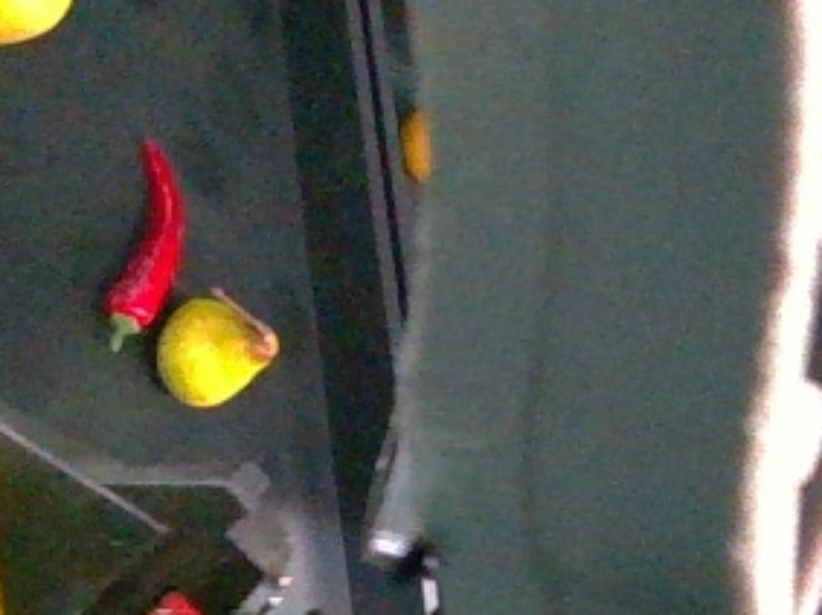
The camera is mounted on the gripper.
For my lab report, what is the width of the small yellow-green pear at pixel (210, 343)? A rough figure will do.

About 72 millimetres

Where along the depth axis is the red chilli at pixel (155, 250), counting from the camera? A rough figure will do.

About 745 millimetres

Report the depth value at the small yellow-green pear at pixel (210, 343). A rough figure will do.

About 748 millimetres

